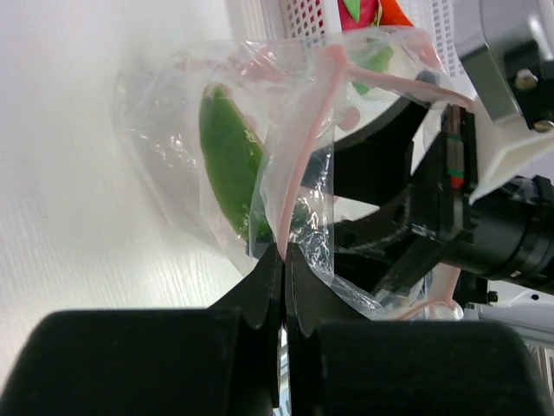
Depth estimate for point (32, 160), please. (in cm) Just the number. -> 24.5
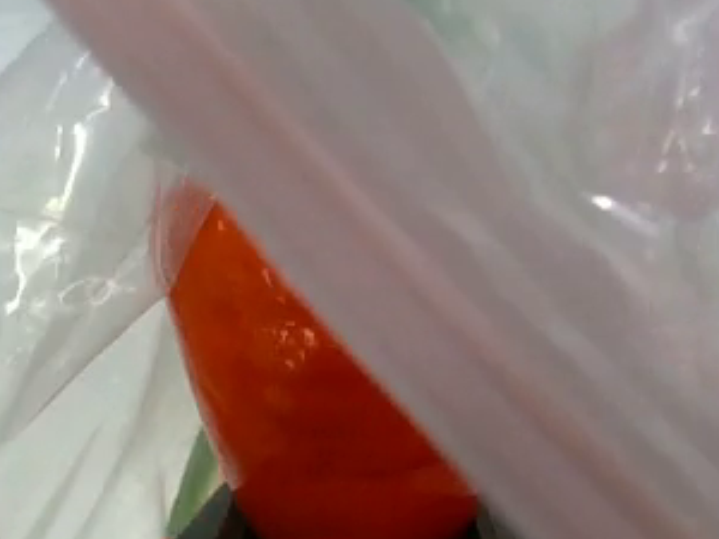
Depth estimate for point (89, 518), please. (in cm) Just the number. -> 27.0
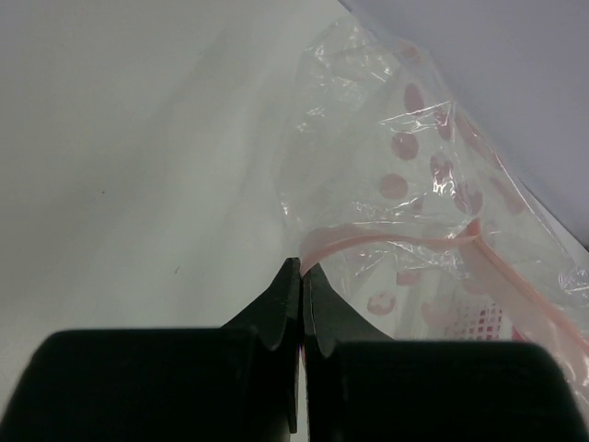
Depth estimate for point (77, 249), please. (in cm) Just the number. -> 26.8
